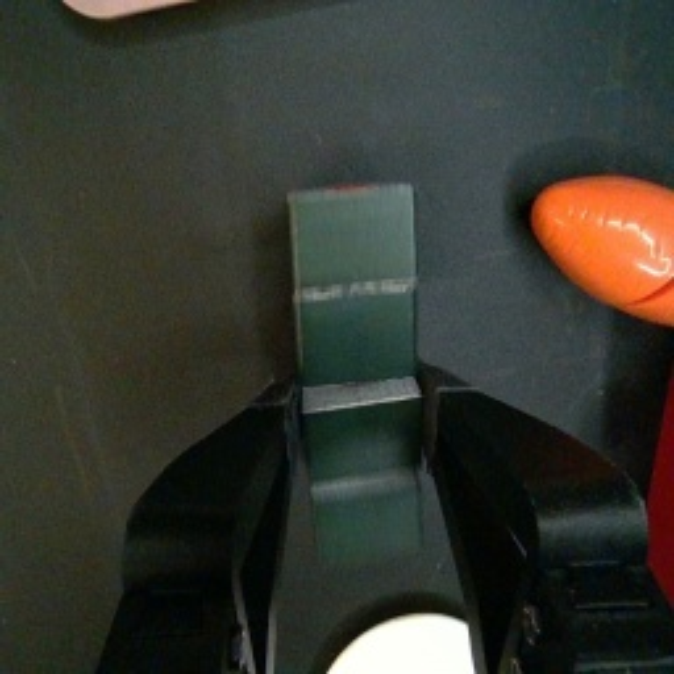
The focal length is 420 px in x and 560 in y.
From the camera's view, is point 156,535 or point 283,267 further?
point 283,267

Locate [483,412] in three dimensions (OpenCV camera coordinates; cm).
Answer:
(3.6, 1.4, 10.3)

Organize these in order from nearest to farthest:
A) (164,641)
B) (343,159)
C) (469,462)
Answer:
(164,641) → (469,462) → (343,159)

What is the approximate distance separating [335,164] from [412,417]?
76 mm

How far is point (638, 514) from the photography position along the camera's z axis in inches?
2.83

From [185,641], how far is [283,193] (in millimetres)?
119

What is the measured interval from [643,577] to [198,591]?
0.076 meters

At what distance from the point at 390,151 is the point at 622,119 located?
9.0cm

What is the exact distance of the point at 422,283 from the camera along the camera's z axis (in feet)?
0.547

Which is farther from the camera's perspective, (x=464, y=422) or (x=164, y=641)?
(x=464, y=422)

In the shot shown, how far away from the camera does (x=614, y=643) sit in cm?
6.4

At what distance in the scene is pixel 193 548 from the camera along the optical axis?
0.070 meters

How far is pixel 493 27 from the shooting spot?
5.93 inches

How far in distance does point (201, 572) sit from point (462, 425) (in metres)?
0.064

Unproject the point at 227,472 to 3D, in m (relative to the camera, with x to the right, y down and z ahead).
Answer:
(-0.022, 0.021, 0.084)

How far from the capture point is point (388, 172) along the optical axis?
0.157m

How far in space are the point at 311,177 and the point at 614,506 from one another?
12.2 centimetres

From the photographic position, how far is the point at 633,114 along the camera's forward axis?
0.514 feet

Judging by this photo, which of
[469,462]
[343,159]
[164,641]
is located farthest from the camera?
[343,159]

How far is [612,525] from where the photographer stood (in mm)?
71

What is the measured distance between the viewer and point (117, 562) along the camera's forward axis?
0.183m

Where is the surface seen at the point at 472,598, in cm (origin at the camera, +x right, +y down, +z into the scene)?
(3.4, 4.9, 10.4)

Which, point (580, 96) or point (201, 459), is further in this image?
point (580, 96)
